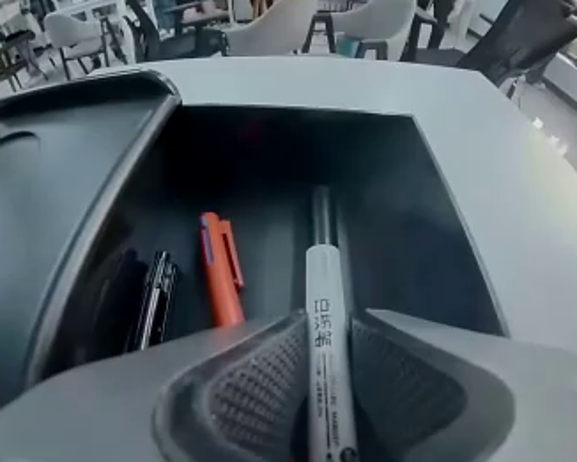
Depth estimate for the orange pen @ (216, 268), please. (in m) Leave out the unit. 0.121
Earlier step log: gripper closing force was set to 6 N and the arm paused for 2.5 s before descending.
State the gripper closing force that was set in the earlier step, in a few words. It was 6 N.
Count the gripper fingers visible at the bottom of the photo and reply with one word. Two
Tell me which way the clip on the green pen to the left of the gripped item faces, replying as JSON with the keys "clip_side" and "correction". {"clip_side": "right", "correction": "The pen is orange-red, not green."}
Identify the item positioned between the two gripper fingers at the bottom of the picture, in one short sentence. It is a white marker with a dark cap.
